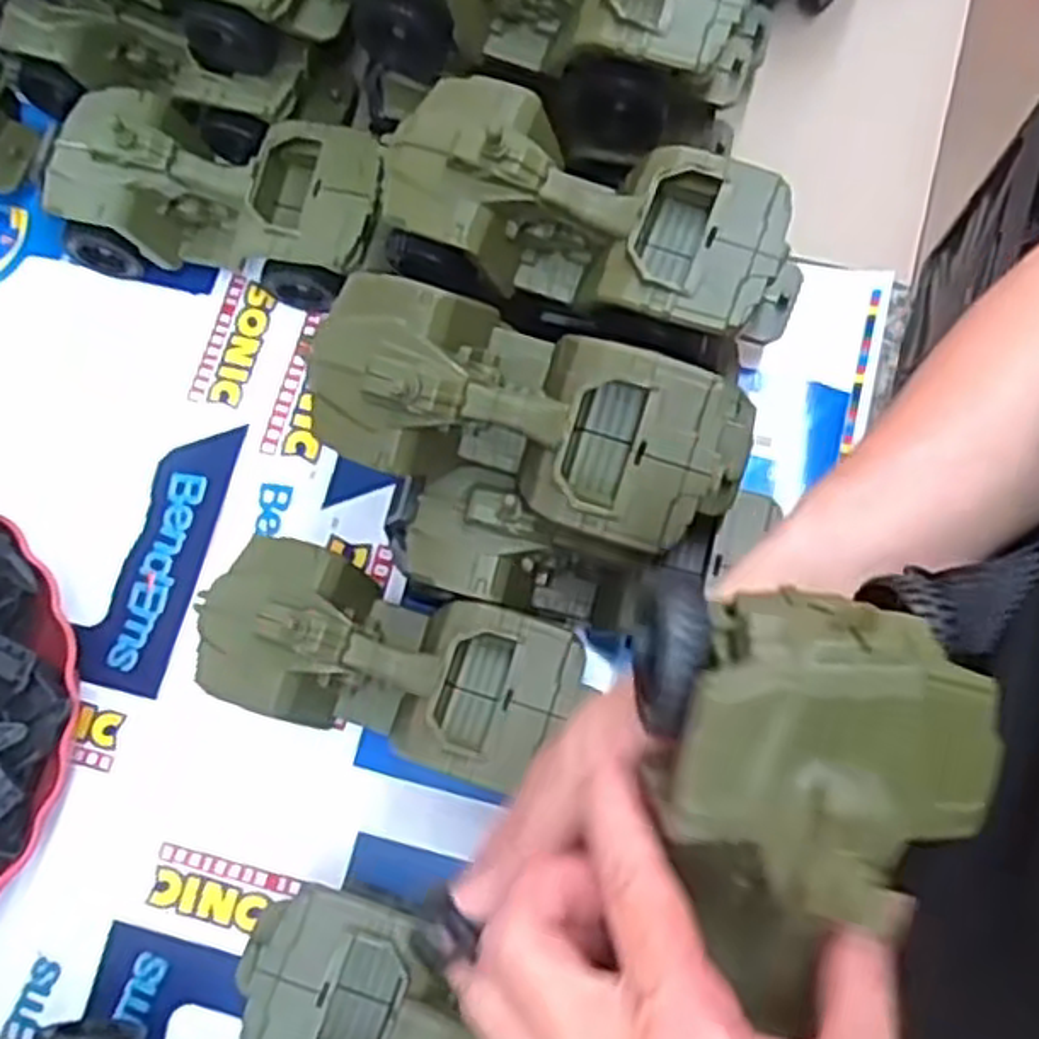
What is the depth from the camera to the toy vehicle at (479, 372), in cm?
43.9
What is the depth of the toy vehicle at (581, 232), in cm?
45.3
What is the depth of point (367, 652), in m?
0.446
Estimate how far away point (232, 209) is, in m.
0.507
